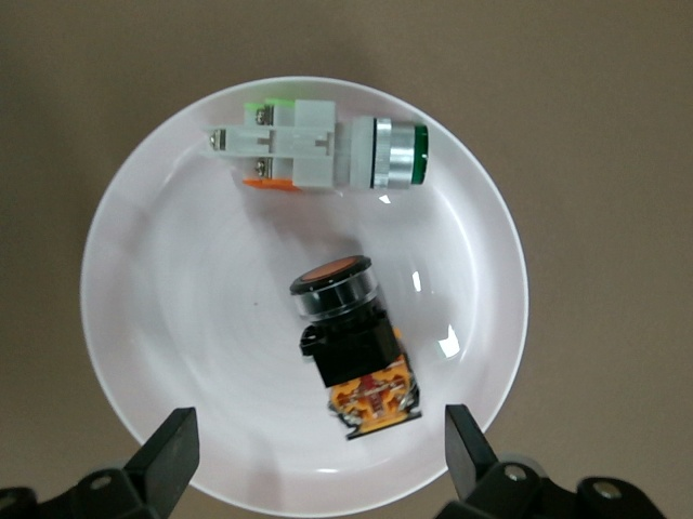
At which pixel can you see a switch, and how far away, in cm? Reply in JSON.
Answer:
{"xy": [324, 147], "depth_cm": 14.5}

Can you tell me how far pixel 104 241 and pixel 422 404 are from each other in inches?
6.12

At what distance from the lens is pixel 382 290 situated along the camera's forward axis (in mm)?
188

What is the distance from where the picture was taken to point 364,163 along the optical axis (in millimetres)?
151

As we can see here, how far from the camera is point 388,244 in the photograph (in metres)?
0.18

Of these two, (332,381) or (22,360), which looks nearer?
(332,381)

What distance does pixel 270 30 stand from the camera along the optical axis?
7.01 inches

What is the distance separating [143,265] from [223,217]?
0.04 meters

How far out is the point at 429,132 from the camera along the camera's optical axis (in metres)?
0.16

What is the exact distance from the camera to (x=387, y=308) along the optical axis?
188 millimetres

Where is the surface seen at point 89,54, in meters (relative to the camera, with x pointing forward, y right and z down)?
(0.182, -0.114, -0.091)

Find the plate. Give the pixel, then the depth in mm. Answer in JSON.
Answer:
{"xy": [173, 313], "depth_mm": 191}

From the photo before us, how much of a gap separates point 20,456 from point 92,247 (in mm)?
120

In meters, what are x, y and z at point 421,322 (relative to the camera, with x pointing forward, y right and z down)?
(0.187, 0.032, 0.028)

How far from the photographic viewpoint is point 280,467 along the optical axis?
19.3 centimetres

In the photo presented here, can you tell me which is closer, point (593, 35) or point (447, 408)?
point (447, 408)

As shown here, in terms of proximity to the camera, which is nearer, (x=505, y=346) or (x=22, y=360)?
(x=505, y=346)

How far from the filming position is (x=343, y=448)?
0.19 meters

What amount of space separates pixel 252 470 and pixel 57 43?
210mm
